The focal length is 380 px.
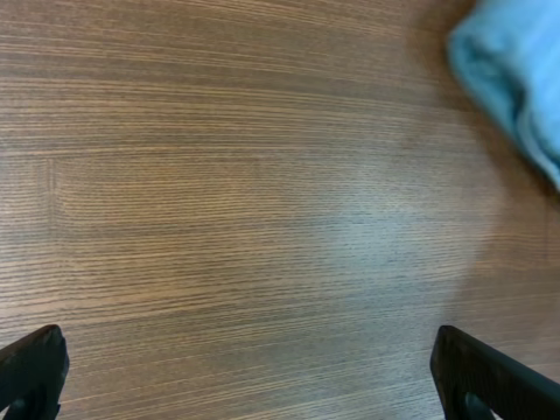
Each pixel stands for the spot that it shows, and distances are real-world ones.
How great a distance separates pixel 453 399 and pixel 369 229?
0.739ft

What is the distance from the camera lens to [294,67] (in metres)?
0.29

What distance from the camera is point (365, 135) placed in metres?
0.31

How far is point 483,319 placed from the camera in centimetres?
35.9

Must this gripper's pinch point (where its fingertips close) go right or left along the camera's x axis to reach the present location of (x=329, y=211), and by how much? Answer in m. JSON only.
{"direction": "right", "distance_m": 0.045}

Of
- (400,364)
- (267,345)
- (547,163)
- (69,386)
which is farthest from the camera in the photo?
(547,163)

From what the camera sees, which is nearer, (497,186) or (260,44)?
(260,44)

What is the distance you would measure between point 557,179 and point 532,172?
0.02 meters

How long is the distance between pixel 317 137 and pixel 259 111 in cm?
5.0

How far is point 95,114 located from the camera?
23.1cm

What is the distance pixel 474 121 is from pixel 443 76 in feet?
0.17

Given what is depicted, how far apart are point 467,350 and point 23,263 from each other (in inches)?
9.09

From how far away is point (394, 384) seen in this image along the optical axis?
1.036ft

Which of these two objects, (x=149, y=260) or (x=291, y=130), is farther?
(x=291, y=130)

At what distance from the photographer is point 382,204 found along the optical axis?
0.32 metres

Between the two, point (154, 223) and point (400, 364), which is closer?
point (154, 223)

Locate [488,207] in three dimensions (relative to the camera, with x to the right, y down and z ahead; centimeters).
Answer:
(19.3, -0.3, 36.5)

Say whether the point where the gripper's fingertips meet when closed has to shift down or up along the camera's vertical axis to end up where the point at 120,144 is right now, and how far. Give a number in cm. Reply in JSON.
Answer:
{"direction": "up", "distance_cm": 7.6}

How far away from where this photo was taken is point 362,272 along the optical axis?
12.05 inches

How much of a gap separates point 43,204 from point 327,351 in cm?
22.3

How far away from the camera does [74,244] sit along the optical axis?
22.4 centimetres

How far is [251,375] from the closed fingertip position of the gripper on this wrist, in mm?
191

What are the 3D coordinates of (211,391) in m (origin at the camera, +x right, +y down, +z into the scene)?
(-0.047, 0.124, 0.255)

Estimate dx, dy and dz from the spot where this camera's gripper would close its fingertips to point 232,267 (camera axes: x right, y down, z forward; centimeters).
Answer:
(-2.6, 0.6, 16.9)

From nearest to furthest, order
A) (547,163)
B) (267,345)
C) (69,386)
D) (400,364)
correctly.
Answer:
1. (69,386)
2. (267,345)
3. (400,364)
4. (547,163)

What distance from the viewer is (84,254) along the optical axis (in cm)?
22.6

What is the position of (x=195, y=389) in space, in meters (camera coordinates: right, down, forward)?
(-0.057, 0.121, 0.250)
